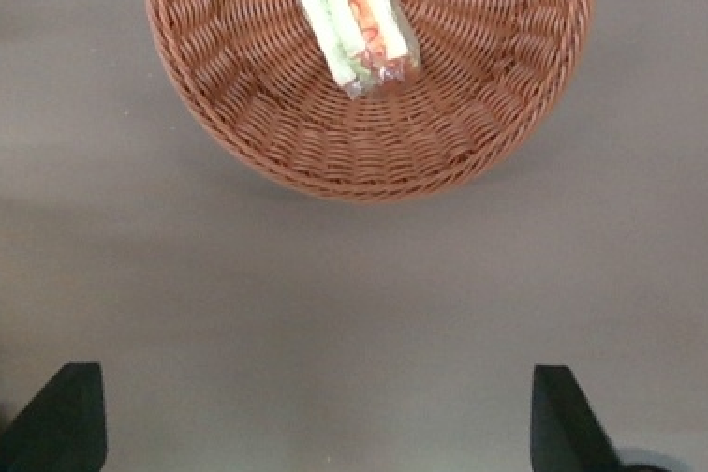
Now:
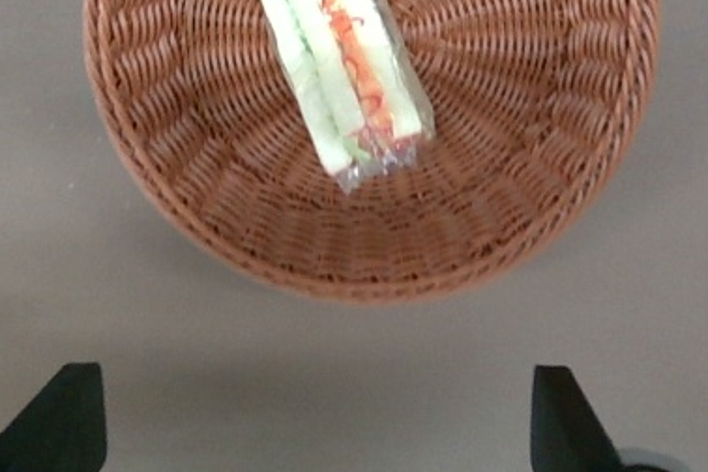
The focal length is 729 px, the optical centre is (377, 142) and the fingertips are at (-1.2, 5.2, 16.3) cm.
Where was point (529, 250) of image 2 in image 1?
[494, 158]
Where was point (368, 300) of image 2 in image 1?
[367, 199]
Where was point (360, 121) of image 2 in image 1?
[362, 46]
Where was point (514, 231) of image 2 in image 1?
[483, 143]
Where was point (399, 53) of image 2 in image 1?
out of view
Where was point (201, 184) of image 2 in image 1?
[235, 107]
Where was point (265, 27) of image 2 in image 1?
out of view
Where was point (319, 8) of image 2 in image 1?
out of view
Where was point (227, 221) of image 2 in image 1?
[256, 137]
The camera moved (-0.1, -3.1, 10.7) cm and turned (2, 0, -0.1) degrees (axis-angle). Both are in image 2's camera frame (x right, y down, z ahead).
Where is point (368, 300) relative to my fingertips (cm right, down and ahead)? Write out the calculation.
Match in image 1: (367, 199)
Lens distortion: small
Without the rotation = (367, 199) rotated by (-2, 0, 0.1) degrees = (367, 225)
Shift in y = 225 - 300 = -75 px
Pixels from centre = 225 - 142 = 83 px
Depth = (focal length * move down - pixels from centre * move ahead) / shift = (729 * (-3.1) - 83 * 10.7) / (-75) = (-2259.9 - 888.1) / (-75) = -3148 / (-75) = 42.0 cm
Right of the camera = (x - centre x) * depth / focal length = (368 - 377) * 42.0 / 729 = -0.5 cm
Down from the camera = (y - centre y) * depth / focal length = (300 - 142) * 42.0 / 729 = 9.1 cm
From the fingertips = (right, down, depth) - fingertips = (-0.5, 9.1, 42.0) - (-1.2, 5.2, 16.3) = (0.7, 3.9, 25.7) cm
Between the fingers? no
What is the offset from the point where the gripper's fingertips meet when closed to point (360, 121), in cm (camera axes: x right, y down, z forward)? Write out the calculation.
Match in image 1: (362, 46)
Lens distortion: small
Without the rotation = (362, 46) rotated by (-2, 0, 0.1) degrees = (362, 72)
Shift in y = 72 - 121 = -49 px
Pixels from centre = 72 - 142 = -70 px
Depth = (focal length * move down - pixels from centre * move ahead) / shift = (729 * (-3.1) - (-70) * 10.7) / (-49) = (-2259.9 - (-749)) / (-49) = -1510.9 / (-49) = 30.8 cm
Right of the camera = (x - centre x) * depth / focal length = (360 - 377) * 30.8 / 729 = -0.7 cm
Down from the camera = (y - centre y) * depth / focal length = (121 - 142) * 30.8 / 729 = -0.9 cm
From the fingertips = (right, down, depth) - fingertips = (-0.7, -0.9, 30.8) - (-1.2, 5.2, 16.3) = (0.5, -6.1, 14.5) cm
Between the fingers? no
